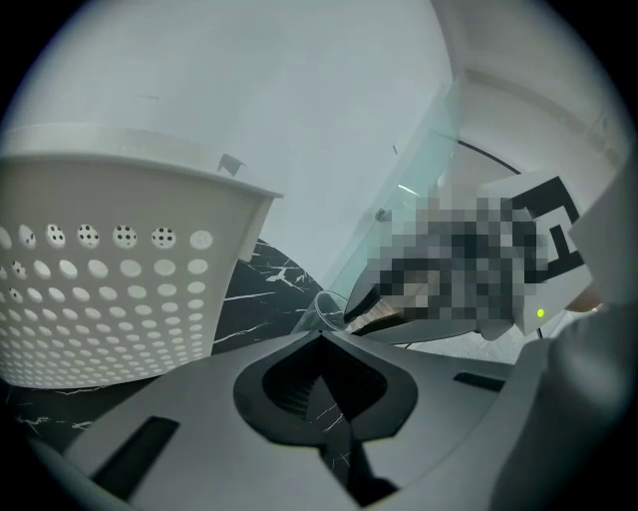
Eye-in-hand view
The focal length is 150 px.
[request] How far away does the point at x=299, y=179 sit from the point where this was shot? I need it in centimeters. Don't use digits.
[reply] Fifty-six centimetres.
[request] what is distance of the point at x=216, y=349 to the camera
I need it in centimeters. Don't use digits.
[reply] Seventeen centimetres.
[request] depth check: the point at x=238, y=291 vs the point at x=265, y=162, which is farther
[reply] The point at x=265, y=162.
[request] How far from the camera would you say the point at x=257, y=284 is? I need it in centimeters. Don't use digits.
[reply] Thirty-two centimetres.
[request] The point at x=325, y=256: less than 200 centimetres from camera?
[reply] Yep.
[request] What distance is there between the point at x=257, y=284 and the point at x=265, y=162? I need it in centimeters. Don't use digits.
[reply] Forty-one centimetres.
[request] Give me the range from the camera to the point at x=397, y=221. I need it in centimeters. Don't use digits.
[reply] One hundred five centimetres.
